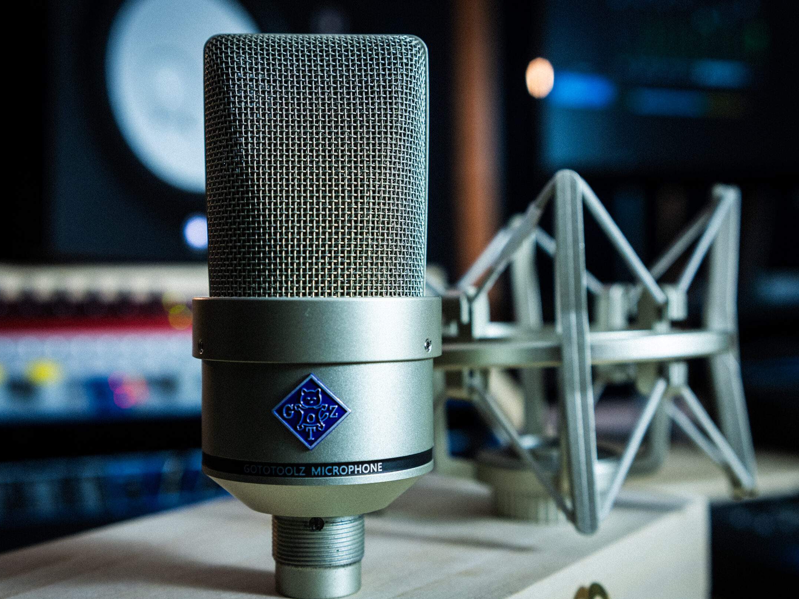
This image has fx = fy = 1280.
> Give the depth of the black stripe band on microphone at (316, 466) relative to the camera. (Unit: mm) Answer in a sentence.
The z-distance from the camera to the black stripe band on microphone at (316, 466) is 285mm.
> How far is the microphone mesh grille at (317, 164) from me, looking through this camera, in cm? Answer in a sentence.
Along the camera's viewing axis, the microphone mesh grille at (317, 164) is 28.4cm out.
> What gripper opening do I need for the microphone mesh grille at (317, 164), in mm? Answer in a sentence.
Measured across, the microphone mesh grille at (317, 164) comes to 49mm.
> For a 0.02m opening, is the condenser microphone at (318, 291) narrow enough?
no
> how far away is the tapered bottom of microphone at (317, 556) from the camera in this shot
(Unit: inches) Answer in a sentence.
The z-distance from the camera to the tapered bottom of microphone at (317, 556) is 11.9in.
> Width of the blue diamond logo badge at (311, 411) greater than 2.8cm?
no
